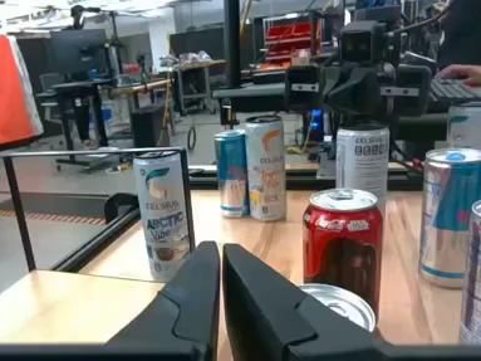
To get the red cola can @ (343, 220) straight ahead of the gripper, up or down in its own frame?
down
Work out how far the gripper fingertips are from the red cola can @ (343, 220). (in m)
0.241
